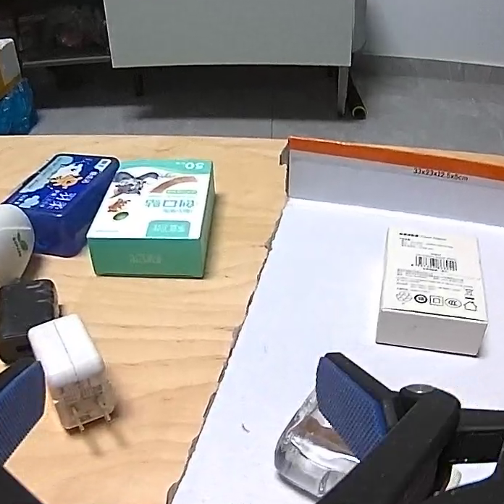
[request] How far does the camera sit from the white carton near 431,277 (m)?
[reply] 0.276
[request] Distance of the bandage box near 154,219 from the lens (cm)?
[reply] 34.4
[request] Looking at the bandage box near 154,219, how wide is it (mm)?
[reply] 75
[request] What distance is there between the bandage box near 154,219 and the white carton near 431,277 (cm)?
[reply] 17.3
